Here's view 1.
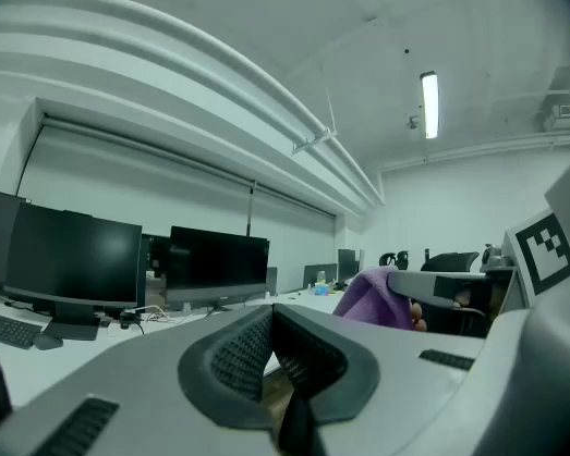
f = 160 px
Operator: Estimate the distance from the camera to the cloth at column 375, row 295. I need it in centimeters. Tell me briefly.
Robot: Approximately 18 centimetres.
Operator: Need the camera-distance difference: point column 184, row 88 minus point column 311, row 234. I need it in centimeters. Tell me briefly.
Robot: Something like -163 centimetres.
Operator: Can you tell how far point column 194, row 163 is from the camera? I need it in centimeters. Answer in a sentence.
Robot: It's about 114 centimetres away.
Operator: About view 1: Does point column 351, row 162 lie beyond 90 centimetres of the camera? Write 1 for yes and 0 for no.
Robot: 1
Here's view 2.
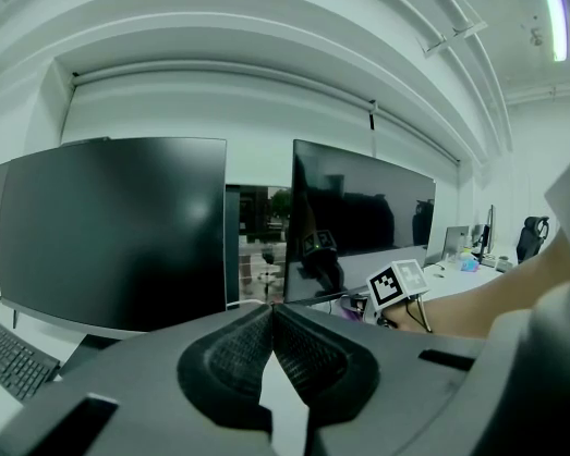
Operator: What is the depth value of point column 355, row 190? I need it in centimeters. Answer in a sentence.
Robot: That's 38 centimetres.
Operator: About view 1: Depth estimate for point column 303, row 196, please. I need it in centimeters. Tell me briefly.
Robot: Somewhere near 203 centimetres.
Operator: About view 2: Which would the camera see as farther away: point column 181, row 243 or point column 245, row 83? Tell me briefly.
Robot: Farther: point column 245, row 83
